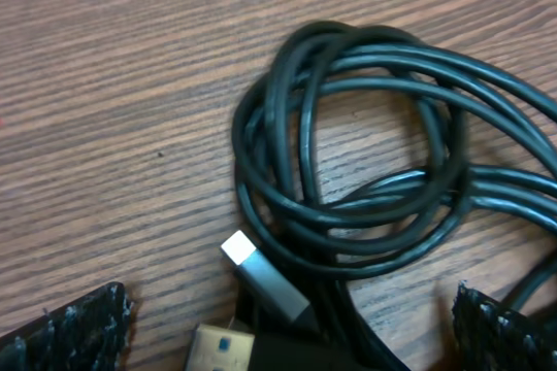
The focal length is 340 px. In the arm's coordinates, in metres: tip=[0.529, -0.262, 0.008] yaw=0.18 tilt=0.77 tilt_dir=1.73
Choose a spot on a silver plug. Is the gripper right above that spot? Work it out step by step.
Silver plug: at (263, 272)
Going straight down, the gripper lands at: (293, 304)
Error right in the picture ≈ -0.009 m
Error up in the picture ≈ 0.009 m
Picture right, in the arm's axes = (cos(yaw), sin(yaw)) = (cos(0.18), sin(0.18)) = (0.984, 0.179)
Picture up, in the arm's axes = (-sin(yaw), cos(yaw)) = (-0.179, 0.984)
Move = error right · picture right + error up · picture up = -0.009 · (0.984, 0.179) + 0.009 · (-0.179, 0.984) = (-0.010, 0.007) m
Goal = tip + move = (0.529, -0.262) + (-0.010, 0.007) = (0.519, -0.255) m
Distance to move = √((-0.010)² + 0.007²) = 0.012 m
Lined up (within 0.02 m)? 0.012 < 0.02, so yes
